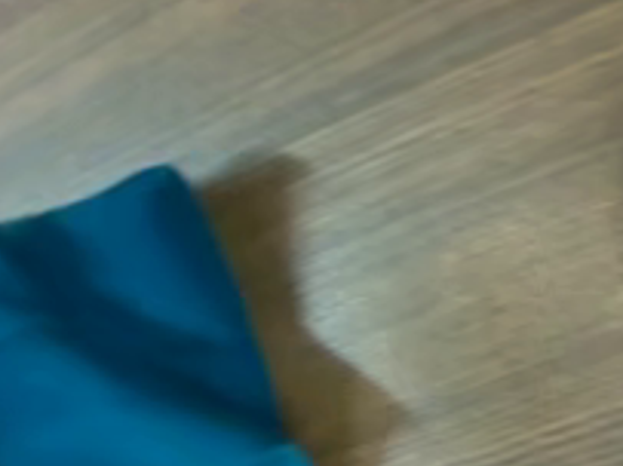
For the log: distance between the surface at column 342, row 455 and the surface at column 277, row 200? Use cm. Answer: The estimated distance from the surface at column 277, row 200 to the surface at column 342, row 455 is 8.5 cm.
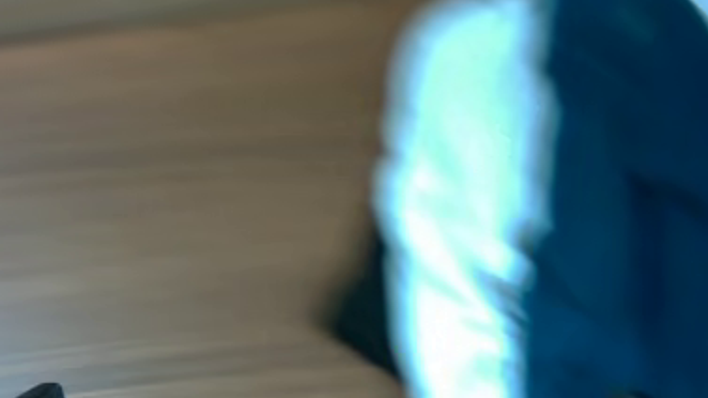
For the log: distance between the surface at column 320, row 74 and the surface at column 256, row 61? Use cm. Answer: The estimated distance from the surface at column 256, row 61 to the surface at column 320, row 74 is 4.2 cm.
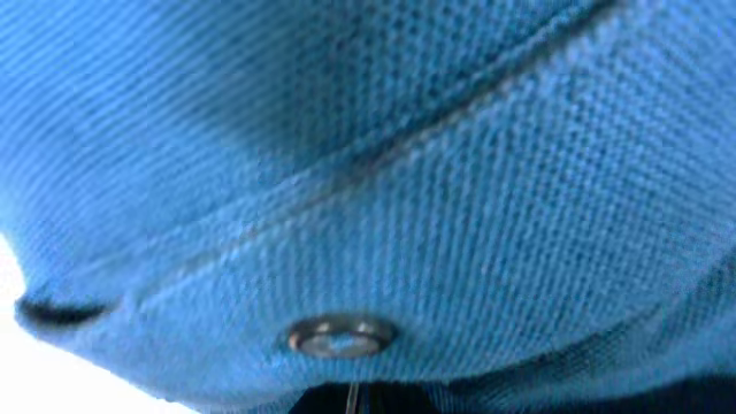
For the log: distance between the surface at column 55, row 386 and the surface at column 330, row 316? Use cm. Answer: The estimated distance from the surface at column 330, row 316 to the surface at column 55, row 386 is 9.6 cm.
